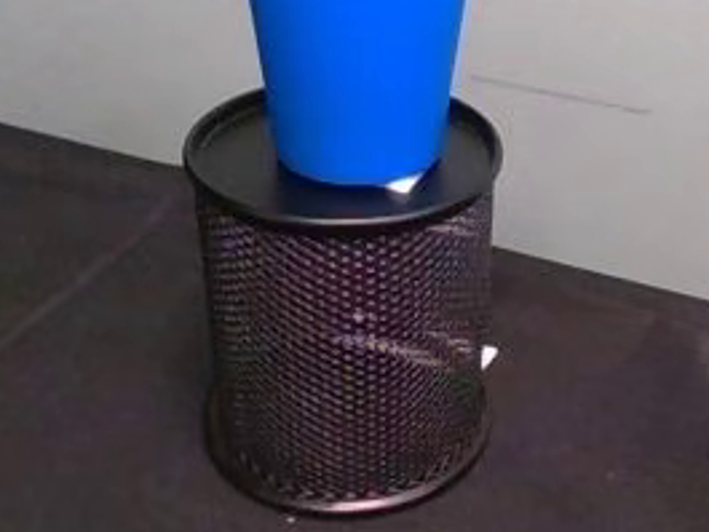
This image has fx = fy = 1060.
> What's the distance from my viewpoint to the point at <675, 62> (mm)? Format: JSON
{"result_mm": 611}
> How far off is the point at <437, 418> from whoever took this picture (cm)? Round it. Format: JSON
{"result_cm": 29}
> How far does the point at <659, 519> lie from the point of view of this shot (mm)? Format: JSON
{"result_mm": 297}
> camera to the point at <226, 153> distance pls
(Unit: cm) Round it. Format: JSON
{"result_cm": 28}
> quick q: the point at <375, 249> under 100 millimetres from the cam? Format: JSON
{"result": false}
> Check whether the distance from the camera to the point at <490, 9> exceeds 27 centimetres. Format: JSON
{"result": true}
